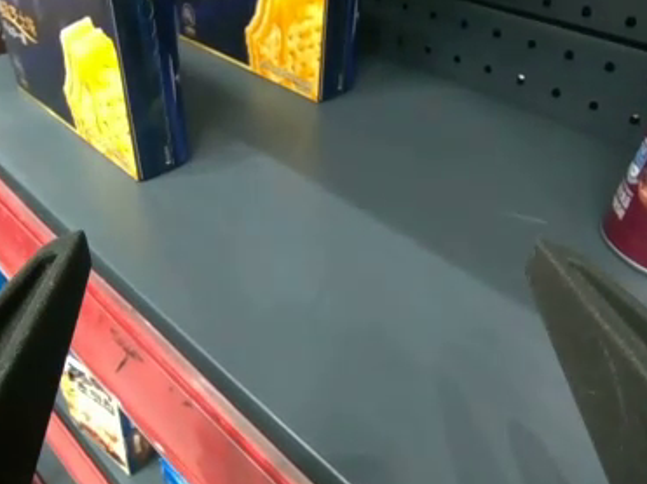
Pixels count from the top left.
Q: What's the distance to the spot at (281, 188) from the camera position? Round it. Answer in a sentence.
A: The distance between the lens and the spot at (281, 188) is 33 cm.
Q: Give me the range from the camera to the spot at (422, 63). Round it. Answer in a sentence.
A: The distance between the lens and the spot at (422, 63) is 46 cm.
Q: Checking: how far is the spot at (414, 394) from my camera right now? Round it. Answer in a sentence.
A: The camera sees the spot at (414, 394) at a depth of 24 cm.
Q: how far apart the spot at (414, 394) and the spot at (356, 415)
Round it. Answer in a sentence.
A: The actual distance between the spot at (414, 394) and the spot at (356, 415) is close to 3 cm.
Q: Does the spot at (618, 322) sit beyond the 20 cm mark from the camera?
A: No
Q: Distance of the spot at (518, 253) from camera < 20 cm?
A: No
